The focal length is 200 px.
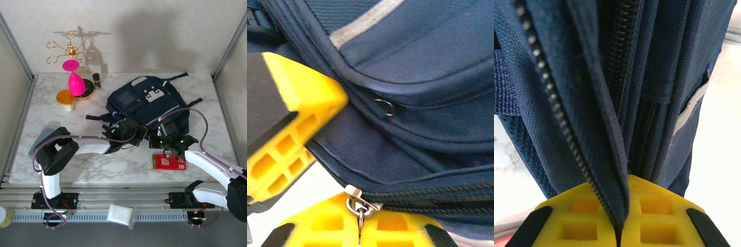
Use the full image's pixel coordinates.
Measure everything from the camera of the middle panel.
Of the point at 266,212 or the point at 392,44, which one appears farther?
the point at 266,212

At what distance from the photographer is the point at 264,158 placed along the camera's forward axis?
7.4 centimetres

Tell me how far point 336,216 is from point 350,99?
0.050m

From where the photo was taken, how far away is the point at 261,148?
6.6 centimetres

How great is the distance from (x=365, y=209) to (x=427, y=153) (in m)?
0.032

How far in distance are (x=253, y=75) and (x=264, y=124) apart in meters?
0.023

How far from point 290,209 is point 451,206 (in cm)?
18.6

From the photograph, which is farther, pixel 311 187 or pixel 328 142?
pixel 311 187

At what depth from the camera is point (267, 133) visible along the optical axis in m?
0.066

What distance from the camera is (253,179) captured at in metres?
0.070

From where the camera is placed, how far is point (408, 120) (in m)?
0.083

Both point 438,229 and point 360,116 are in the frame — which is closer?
point 438,229

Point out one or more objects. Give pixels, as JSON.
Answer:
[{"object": "bag", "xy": [426, 103]}]

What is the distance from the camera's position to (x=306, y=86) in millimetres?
81

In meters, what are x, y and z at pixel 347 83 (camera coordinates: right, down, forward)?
(-0.010, -0.018, 0.090)

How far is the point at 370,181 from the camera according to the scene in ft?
0.245

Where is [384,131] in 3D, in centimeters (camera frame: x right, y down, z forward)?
(0.6, 0.3, 8.7)

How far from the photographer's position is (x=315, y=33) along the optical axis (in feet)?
0.295
